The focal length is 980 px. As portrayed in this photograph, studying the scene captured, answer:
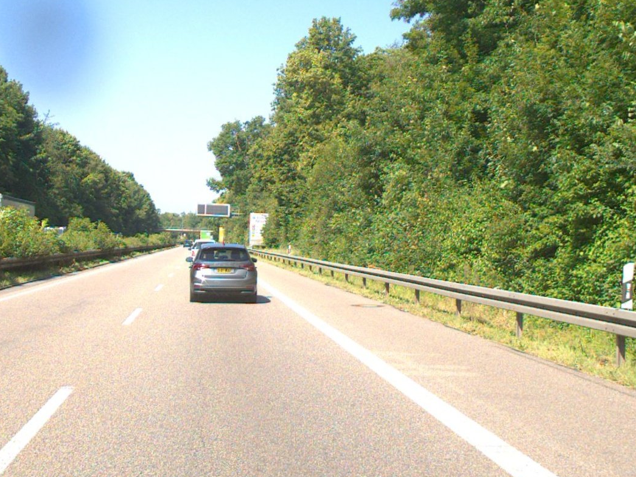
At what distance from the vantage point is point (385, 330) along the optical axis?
56.9 feet

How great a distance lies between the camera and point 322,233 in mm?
56429

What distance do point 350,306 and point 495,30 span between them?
82.8 feet

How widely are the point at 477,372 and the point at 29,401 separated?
5.37 meters

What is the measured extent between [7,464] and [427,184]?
2984cm

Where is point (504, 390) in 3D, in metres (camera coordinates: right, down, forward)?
(1.93, 1.51, 10.44)

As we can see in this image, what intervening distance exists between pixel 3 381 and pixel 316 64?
233ft

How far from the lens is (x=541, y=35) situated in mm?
24330

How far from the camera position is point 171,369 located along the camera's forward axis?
11528mm

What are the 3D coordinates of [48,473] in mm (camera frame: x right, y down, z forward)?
(-1767, 1468, 6324)

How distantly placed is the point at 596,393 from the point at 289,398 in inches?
125

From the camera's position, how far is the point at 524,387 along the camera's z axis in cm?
1071

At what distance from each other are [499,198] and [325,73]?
55.3m

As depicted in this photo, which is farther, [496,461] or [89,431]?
[89,431]

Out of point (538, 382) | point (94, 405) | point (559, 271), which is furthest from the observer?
point (559, 271)

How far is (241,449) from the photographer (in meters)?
7.13

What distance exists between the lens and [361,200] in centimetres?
5167

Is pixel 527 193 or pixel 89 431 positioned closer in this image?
pixel 89 431

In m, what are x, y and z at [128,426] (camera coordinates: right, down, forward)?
(-1.56, 1.49, 8.04)

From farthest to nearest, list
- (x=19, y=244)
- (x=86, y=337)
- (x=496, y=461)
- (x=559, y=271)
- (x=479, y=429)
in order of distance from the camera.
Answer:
(x=19, y=244), (x=559, y=271), (x=86, y=337), (x=479, y=429), (x=496, y=461)

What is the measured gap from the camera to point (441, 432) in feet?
26.6

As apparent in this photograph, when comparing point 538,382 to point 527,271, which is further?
point 527,271

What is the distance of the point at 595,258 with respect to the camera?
18.8 m
